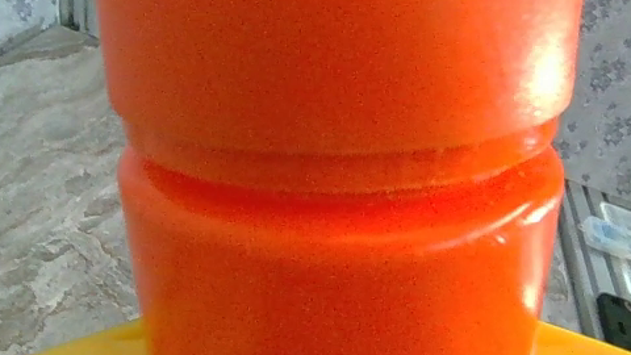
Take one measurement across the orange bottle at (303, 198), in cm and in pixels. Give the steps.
Physical size ≈ 4.4 cm
Endpoints: (122, 198), (559, 198)
Size in the image = 559 - 122 = 437 px
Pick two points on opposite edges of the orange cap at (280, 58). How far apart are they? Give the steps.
Physical size ≈ 4.5 cm
Endpoints: (106, 63), (575, 50)
Size in the image = sqrt((575 - 106)^2 + (63 - 50)^2) = 469 px
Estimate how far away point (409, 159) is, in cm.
4.3
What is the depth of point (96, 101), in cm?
58.9
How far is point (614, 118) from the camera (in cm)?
67.7
